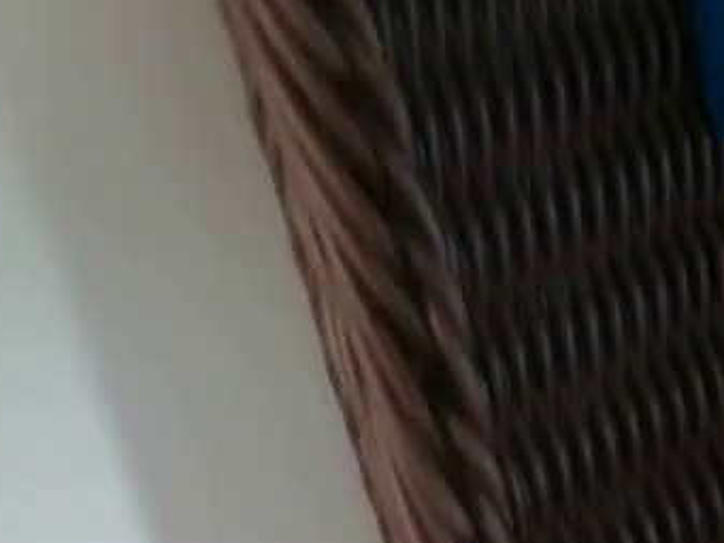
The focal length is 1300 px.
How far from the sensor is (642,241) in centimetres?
26.2

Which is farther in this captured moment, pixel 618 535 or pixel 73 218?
pixel 618 535

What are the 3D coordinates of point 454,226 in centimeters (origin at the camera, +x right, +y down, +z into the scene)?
(1.7, -0.8, 23.9)

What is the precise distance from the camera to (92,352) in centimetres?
21.7

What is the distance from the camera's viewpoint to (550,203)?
0.823 feet

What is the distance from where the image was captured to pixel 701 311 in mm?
271

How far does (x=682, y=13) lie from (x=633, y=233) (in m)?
0.04

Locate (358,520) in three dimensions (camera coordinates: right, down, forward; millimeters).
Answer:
(-1, 47, 245)

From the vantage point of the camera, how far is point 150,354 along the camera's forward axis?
0.22 m

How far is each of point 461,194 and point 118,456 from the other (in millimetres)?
78

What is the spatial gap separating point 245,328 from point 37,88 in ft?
0.18

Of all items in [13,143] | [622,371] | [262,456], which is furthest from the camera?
[622,371]

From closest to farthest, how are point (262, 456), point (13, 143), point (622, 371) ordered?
point (13, 143), point (262, 456), point (622, 371)

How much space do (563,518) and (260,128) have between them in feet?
0.32

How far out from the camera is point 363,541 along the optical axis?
0.806 ft

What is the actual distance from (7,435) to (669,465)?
13.3cm

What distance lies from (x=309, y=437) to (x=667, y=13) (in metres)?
0.11

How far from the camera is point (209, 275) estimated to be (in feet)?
0.75

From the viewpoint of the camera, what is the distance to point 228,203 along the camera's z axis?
0.751 feet

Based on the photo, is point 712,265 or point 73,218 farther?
point 712,265

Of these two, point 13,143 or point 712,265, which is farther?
point 712,265

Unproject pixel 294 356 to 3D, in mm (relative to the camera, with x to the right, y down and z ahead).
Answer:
(-12, 16, 237)

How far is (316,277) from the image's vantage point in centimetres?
21.5
